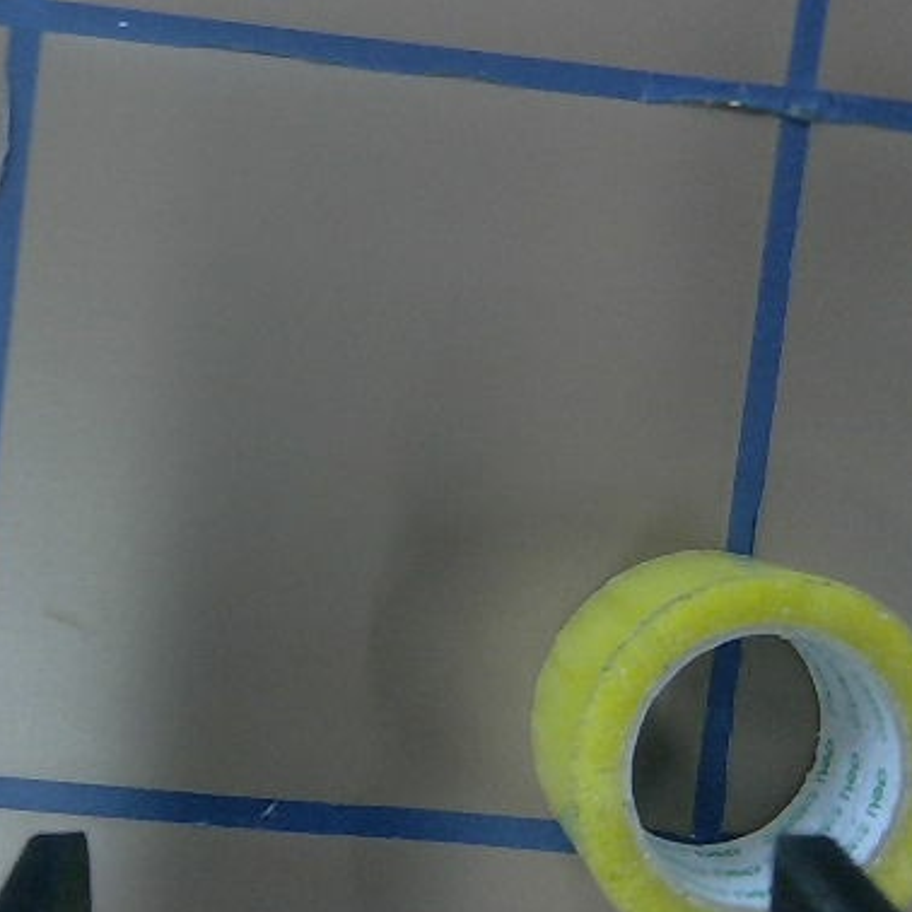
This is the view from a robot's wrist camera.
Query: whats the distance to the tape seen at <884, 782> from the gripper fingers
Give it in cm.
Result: 22.4 cm
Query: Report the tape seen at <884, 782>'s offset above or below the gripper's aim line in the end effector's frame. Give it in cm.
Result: down by 5.5 cm
